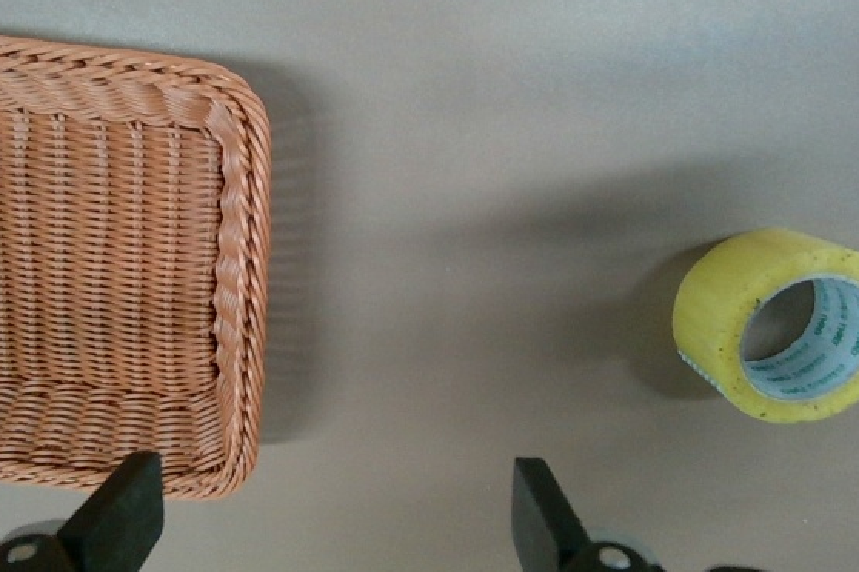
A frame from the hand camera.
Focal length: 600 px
Lining my fingers up with the tape located at x=776, y=326 takes a sideways move of 27.6cm right.
To bring the tool in line with the deep basket located at x=63, y=288, nudge it left.
The fingertips would come level with the tape located at x=776, y=326 after a forward move of 22.9cm.
The vertical component of the deep basket located at x=63, y=288's offset from the gripper axis, in the wrist image, is 2.9cm up.
Projected onto the approach axis, the distance from the fingertips to the deep basket located at x=63, y=288 comes to 20.8cm.
